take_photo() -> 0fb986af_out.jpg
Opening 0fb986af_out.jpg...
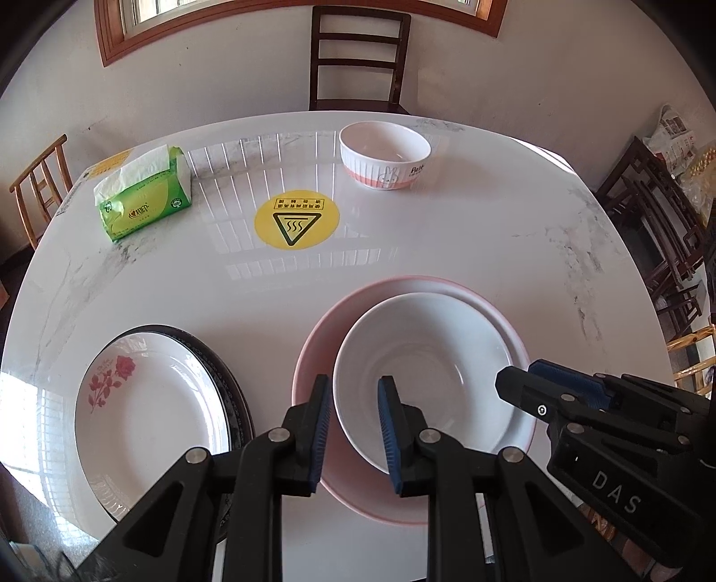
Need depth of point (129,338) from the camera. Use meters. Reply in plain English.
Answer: The depth is 0.178 m.
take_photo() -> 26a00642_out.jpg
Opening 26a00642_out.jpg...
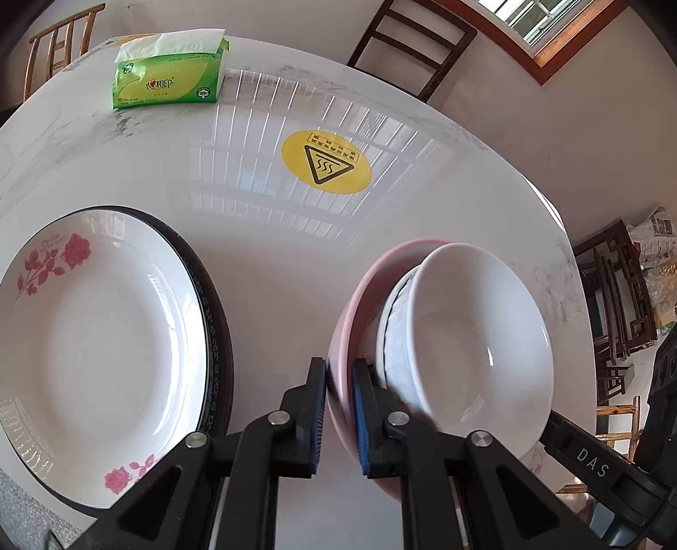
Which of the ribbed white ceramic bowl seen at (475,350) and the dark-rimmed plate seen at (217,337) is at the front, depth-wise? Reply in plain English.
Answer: The nearer one is the dark-rimmed plate.
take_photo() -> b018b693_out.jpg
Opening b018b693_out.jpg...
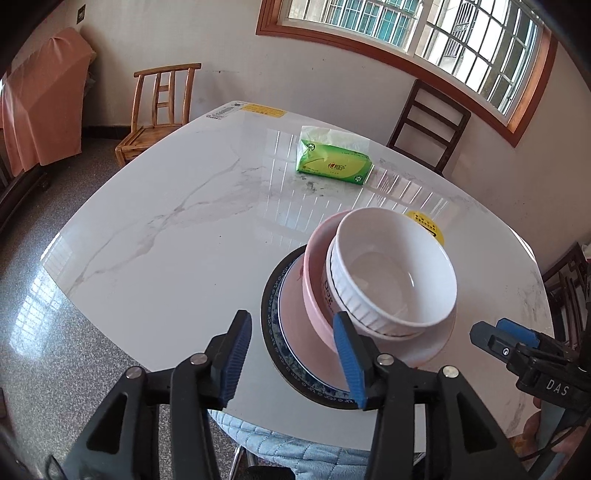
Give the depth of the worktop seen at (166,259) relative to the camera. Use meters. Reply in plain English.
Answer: It's roughly 0.258 m from the lens.
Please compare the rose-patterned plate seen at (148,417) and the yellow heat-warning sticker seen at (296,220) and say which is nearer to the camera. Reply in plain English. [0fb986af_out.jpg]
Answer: The rose-patterned plate is closer.
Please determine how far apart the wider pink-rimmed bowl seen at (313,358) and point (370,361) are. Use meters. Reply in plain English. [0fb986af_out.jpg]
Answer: The distance is about 0.033 m.
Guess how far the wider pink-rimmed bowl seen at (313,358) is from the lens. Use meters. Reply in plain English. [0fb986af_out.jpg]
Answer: It's 0.145 m away.
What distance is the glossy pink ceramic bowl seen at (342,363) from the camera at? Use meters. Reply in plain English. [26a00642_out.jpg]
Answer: Depth: 0.103 m.
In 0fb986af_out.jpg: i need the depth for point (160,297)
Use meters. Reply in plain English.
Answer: 0.242 m.
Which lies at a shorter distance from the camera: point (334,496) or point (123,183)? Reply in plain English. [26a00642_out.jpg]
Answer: Point (334,496) is in front.
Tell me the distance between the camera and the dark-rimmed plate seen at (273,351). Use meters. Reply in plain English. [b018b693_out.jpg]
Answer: Its depth is about 0.194 m.
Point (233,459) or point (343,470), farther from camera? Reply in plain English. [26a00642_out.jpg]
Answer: My answer is point (343,470).
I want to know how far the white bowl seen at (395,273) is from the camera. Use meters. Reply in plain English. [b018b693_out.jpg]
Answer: 0.184 m, roughly.
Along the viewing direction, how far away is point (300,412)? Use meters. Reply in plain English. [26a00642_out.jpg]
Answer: I'd say 0.078 m.
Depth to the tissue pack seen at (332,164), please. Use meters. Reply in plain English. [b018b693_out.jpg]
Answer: The camera is 0.378 m from the tissue pack seen at (332,164).
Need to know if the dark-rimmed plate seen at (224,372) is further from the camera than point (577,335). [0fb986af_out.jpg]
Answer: No.
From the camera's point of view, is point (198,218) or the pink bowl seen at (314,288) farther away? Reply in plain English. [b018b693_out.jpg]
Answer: Probably point (198,218).
